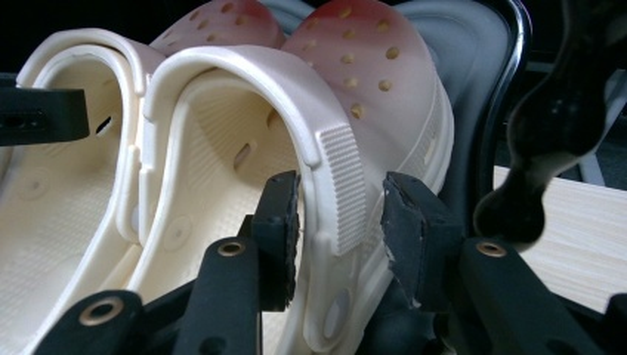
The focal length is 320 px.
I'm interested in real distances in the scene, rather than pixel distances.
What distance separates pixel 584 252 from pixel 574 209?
0.068 metres

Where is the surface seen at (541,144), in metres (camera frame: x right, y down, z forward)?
(0.047, -0.007, 0.066)

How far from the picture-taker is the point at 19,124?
11.3 cm

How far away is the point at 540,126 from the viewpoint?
65mm

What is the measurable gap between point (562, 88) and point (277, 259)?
0.069m

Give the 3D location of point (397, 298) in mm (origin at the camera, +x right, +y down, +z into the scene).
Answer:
(44, 63, 167)

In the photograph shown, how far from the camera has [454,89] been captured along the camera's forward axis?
0.219 meters

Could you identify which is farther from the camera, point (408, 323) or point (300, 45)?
point (300, 45)

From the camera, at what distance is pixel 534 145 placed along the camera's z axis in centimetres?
6.7

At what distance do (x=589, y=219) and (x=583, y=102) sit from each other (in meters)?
0.394

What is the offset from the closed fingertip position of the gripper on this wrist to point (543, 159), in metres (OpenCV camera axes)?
(0.040, -0.010, -0.045)

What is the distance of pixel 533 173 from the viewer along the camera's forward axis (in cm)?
7.1

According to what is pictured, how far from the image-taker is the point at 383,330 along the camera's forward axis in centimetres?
15.9

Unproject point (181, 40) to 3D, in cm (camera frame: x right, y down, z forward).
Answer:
(-8.5, -8.8, 20.5)

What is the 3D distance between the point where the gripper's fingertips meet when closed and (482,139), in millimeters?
127

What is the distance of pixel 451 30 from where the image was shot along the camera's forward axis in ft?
0.772

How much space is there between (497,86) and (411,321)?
0.152 m

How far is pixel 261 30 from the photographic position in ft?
0.675

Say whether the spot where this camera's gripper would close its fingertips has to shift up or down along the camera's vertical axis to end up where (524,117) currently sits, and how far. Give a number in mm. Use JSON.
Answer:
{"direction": "up", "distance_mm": 19}

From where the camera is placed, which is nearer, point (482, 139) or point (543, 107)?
point (543, 107)

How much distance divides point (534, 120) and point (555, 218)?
1.231 feet

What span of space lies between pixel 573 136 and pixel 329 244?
0.197 ft

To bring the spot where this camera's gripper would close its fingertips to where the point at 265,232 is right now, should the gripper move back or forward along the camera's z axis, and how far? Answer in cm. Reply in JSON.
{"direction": "back", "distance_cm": 3.6}

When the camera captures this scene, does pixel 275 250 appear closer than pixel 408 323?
Yes

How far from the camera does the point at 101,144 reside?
0.672 feet

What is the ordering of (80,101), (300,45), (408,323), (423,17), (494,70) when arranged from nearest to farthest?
(80,101), (408,323), (300,45), (494,70), (423,17)

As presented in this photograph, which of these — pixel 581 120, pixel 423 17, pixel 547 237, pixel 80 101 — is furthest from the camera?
pixel 547 237
